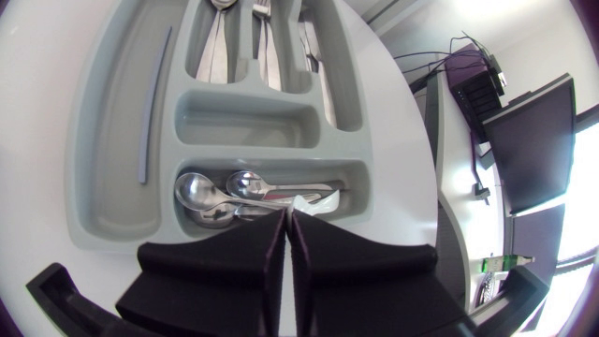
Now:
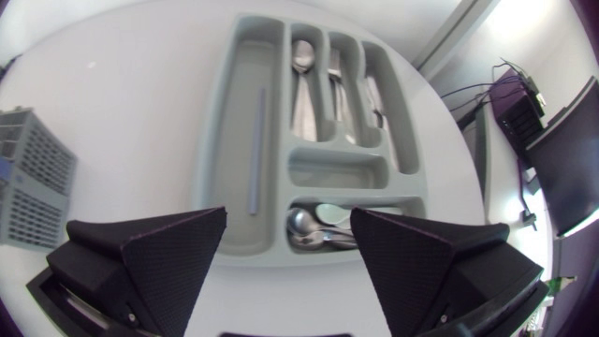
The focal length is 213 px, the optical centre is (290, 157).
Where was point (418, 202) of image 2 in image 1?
[360, 167]
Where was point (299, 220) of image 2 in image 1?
[193, 190]
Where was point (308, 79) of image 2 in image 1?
[228, 16]
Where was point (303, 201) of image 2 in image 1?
[202, 164]
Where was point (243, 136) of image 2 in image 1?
[138, 84]
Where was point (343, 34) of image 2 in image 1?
out of view
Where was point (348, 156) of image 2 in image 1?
[266, 104]
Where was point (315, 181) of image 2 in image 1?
[222, 137]
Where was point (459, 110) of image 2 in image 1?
[409, 74]
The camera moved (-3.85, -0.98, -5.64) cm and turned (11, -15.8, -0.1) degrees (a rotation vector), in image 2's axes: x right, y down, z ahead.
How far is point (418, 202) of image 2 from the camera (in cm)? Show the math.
Same point in image 1: (360, 167)
Lens distortion: too large to triangulate
Estimated depth ≈ 24.3 cm
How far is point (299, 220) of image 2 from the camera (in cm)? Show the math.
Same point in image 1: (193, 190)
Lens distortion: too large to triangulate
Estimated depth ≈ 20.8 cm
